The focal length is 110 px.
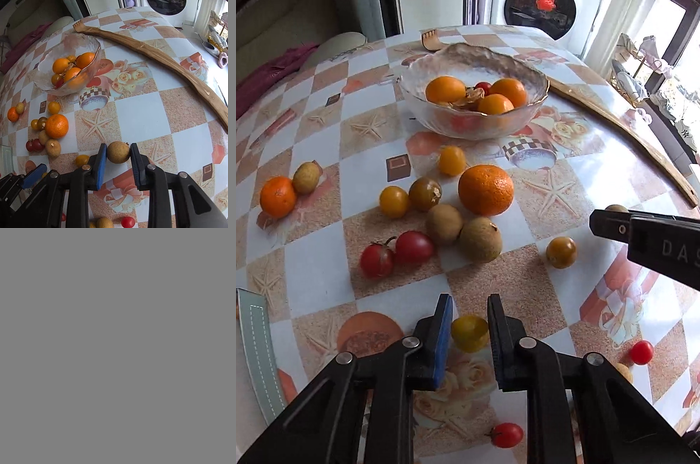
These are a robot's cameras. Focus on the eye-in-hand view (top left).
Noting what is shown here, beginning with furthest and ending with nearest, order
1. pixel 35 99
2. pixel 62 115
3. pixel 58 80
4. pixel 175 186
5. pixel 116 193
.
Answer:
pixel 35 99 → pixel 58 80 → pixel 62 115 → pixel 116 193 → pixel 175 186

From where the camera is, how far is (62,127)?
13.7 cm

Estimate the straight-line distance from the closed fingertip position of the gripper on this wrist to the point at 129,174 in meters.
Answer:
0.037

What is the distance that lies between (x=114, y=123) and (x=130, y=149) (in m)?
0.045

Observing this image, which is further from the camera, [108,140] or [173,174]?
[108,140]

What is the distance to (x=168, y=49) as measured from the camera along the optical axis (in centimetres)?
16.5

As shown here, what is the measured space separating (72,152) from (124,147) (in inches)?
3.36

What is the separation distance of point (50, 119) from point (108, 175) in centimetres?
11.2

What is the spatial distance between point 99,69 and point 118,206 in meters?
0.221

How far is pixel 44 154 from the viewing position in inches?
6.08

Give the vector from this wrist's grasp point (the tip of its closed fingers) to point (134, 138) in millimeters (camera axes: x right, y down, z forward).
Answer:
(21, -12, 8)

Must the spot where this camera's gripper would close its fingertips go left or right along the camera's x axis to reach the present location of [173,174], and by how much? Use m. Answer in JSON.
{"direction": "right", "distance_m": 0.041}

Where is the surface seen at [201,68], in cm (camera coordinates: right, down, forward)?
(16.3, -9.0, 13.8)

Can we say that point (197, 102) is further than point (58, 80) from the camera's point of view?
No

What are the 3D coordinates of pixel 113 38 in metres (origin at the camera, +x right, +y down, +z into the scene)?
(-0.003, -0.162, 0.190)

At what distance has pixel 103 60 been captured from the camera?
0.185 meters

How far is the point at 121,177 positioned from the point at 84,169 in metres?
0.070

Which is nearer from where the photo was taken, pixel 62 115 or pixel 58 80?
pixel 62 115

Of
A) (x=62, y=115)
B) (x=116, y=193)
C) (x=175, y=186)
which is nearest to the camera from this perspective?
(x=175, y=186)

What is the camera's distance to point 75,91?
0.155m

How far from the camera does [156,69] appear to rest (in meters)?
0.158

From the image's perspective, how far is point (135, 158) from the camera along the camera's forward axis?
0.090 meters

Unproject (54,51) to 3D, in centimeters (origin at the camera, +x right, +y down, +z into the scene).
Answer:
(-12.1, -12.9, 16.7)

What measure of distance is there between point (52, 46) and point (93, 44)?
206mm

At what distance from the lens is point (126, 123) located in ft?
0.468

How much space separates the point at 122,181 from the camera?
121 millimetres

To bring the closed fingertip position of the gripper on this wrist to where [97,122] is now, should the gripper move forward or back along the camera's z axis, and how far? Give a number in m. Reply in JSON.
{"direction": "forward", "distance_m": 0.024}
